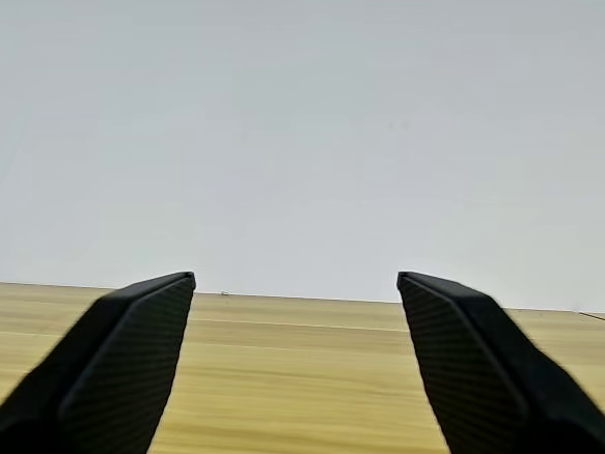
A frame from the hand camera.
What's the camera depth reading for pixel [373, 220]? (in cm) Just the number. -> 62.3
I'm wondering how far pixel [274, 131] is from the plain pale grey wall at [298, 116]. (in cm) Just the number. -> 5.2
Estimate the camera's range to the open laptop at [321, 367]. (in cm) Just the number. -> open laptop not found
